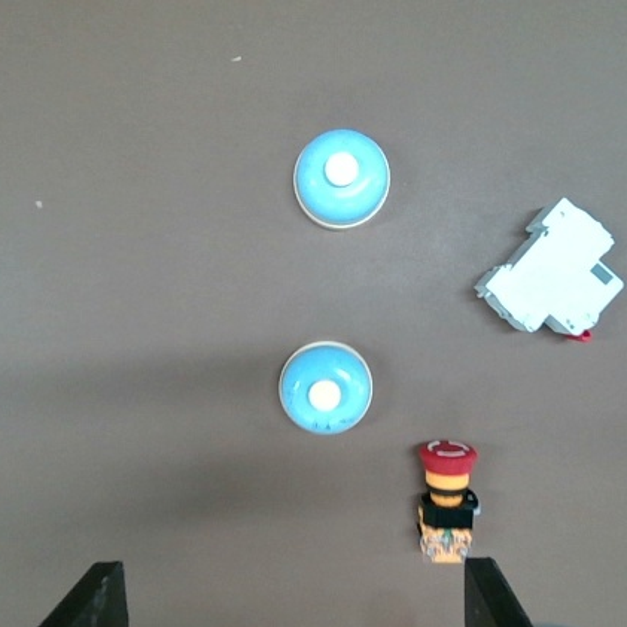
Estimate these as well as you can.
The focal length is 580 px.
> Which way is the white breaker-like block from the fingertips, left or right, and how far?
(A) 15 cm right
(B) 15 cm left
A
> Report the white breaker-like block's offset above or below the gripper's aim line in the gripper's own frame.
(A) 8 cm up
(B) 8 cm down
A
